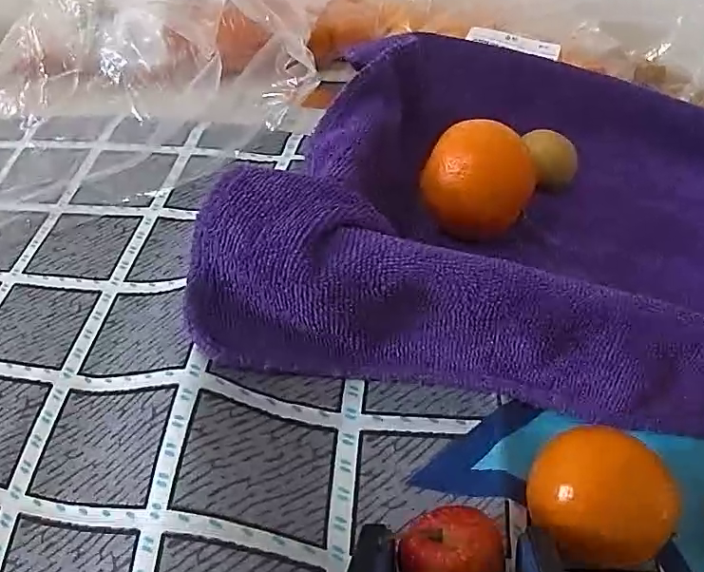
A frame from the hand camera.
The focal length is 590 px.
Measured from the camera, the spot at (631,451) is 11 cm away.
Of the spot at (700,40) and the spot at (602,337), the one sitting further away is the spot at (700,40).
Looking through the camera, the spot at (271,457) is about 13 cm away.
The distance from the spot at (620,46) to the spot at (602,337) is 30 cm.
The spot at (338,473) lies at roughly 13 cm from the camera.
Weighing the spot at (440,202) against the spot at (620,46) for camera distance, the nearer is the spot at (440,202).
